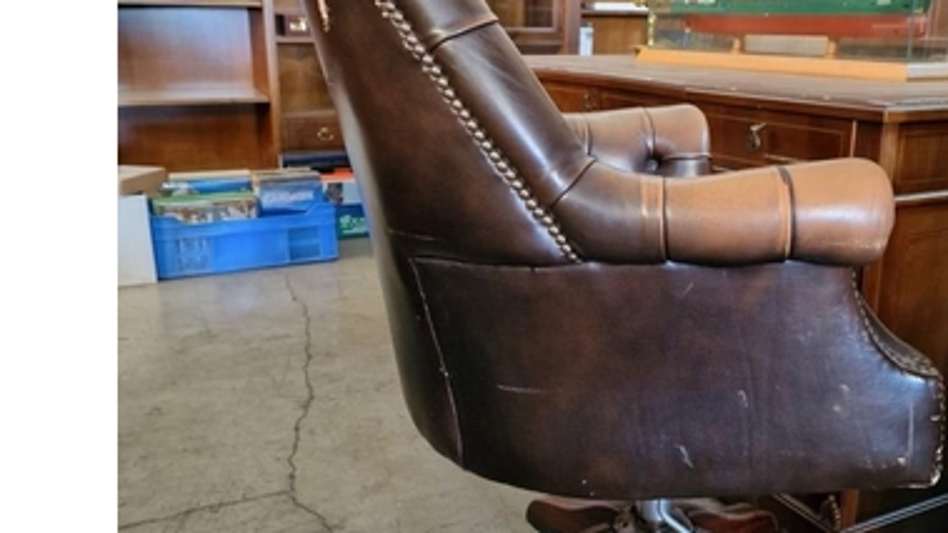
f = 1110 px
* **physical length of the blue plastic crate near [243, 243]:** 0.59 m
* **closer to viewer the blue plastic crate near [243, 243] vs the brown leather chair near [586, 289]:** the brown leather chair
* **camera-nearest of the leather backrest near [398, 23] and the cardboard box near [133, 241]:** the leather backrest
